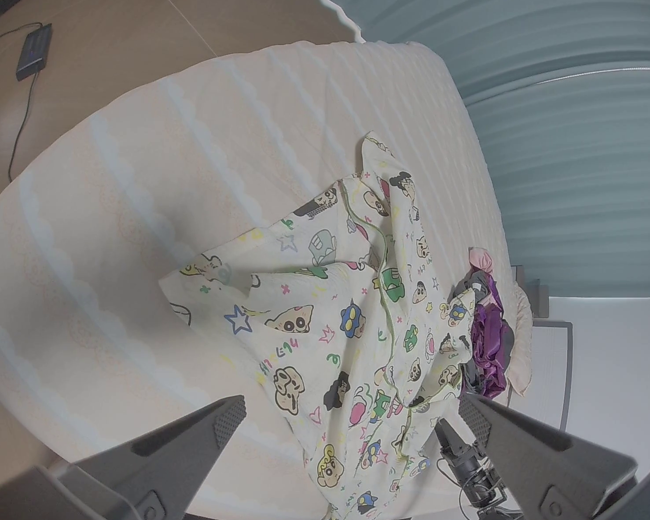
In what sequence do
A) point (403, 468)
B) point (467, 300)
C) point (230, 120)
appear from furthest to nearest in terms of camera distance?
point (467, 300) > point (403, 468) > point (230, 120)

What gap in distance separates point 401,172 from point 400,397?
1.158 feet

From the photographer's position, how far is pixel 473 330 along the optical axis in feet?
1.654

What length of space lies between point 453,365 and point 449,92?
3.150ft

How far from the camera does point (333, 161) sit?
0.935 ft

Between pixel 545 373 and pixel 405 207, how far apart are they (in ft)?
5.994

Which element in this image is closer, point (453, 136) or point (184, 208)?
point (184, 208)

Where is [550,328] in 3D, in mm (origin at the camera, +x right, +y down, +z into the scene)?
(1760, 495, 1220)

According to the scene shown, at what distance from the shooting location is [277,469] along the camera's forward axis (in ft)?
0.579

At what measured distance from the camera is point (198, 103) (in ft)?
0.608

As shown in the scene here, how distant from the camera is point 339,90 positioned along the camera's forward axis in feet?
1.014

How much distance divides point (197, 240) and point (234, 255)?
3.3 cm

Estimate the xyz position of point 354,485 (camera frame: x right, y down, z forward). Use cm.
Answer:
(3.2, 31.0, 22.4)

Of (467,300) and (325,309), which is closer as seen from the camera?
(325,309)

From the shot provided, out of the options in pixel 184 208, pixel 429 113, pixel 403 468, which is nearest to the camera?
pixel 184 208

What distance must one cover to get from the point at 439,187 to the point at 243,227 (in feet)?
1.528

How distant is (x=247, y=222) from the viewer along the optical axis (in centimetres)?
20.8

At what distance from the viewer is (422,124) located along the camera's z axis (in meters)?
0.479

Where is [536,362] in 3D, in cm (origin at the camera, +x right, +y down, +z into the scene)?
(153.7, 71.4, 113.4)

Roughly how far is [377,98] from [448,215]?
0.310 m

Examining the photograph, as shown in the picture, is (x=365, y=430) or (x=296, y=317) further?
(x=365, y=430)

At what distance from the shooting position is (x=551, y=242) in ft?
3.916

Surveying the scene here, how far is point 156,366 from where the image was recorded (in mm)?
140
